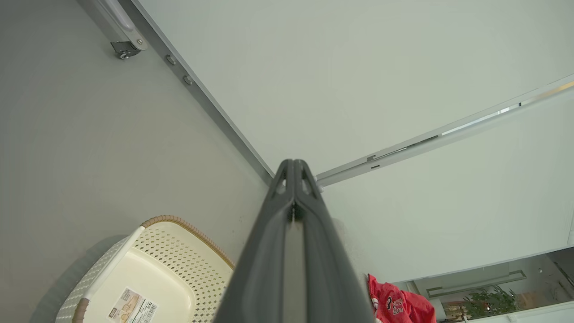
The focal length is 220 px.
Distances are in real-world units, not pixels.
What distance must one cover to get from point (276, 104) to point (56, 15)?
623 millimetres

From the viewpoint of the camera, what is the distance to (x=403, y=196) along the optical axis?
96.6 centimetres

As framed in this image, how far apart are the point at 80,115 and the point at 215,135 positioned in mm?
420

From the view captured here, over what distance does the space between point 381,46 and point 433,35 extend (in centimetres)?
14.5

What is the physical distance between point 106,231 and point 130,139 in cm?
23.0

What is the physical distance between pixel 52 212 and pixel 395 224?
121.4 cm

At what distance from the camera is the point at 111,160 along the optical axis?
0.491 meters

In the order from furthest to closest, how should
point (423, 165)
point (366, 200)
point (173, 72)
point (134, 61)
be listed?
point (366, 200), point (423, 165), point (173, 72), point (134, 61)

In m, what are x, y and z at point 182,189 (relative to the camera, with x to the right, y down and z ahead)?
(-0.301, 0.101, 0.627)

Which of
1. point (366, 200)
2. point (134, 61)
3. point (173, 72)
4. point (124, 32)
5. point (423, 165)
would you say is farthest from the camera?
point (366, 200)

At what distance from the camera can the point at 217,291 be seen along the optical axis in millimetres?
502

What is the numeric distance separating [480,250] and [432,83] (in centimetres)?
103.2

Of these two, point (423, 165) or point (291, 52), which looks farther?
point (423, 165)

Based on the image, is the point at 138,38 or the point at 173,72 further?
the point at 173,72

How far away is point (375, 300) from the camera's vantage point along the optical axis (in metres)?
0.567

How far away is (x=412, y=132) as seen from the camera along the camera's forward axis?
79.3cm

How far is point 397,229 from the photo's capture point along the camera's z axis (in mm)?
1096

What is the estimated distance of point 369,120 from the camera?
782 mm

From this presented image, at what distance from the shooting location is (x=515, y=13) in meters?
0.550

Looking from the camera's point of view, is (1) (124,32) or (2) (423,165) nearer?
(1) (124,32)

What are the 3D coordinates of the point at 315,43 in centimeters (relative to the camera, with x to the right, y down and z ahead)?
(8.7, -33.6, 65.6)

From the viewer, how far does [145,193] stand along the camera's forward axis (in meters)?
0.532

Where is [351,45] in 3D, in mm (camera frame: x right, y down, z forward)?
(194, -326, 651)
